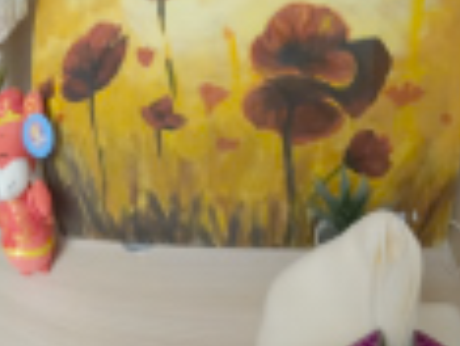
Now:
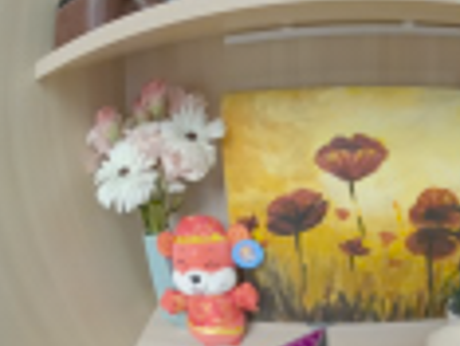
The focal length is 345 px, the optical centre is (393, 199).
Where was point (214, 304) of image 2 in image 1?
[10, 214]
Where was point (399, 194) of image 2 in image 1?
[237, 16]
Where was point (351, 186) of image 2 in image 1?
[161, 7]
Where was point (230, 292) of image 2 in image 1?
[23, 195]
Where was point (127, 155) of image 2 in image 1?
out of view
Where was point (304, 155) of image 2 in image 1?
out of view
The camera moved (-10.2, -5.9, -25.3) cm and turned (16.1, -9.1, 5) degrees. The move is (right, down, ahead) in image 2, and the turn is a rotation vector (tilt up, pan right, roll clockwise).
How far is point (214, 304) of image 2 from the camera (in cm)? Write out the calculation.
In image 1: (10, 214)
Lens distortion: too large to triangulate
Depth ≈ 46.9 cm
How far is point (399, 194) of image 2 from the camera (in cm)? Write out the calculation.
In image 1: (237, 16)
Lens distortion: too large to triangulate
Depth ≈ 52.4 cm
